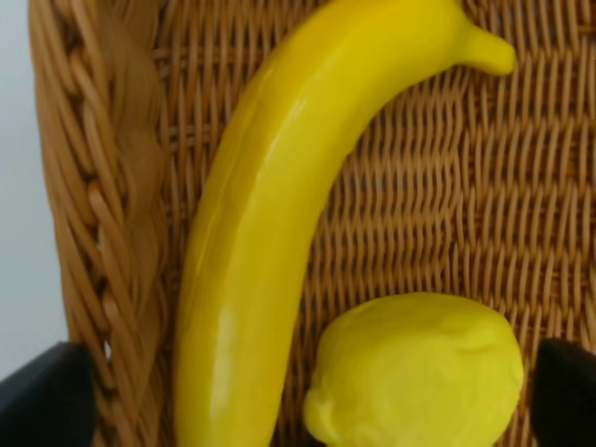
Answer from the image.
Prompt: Say the move that gets the fingers lined up with the lemon.
1. 3.2 cm right; 3.5 cm up
2. 3.2 cm left; 3.5 cm up
3. 3.2 cm left; 3.5 cm down
4. 3.2 cm right; 3.5 cm down
Response: 4

Prompt: Estimate the distance between the fingertips and the banana.
1. 1.1 cm
2. 3.1 cm
3. 1.8 cm
4. 5.3 cm
Response: 4

Prompt: Along the approach direction, how far is the lemon past the fingertips?
1. 2.6 cm
2. 4.6 cm
Response: 2

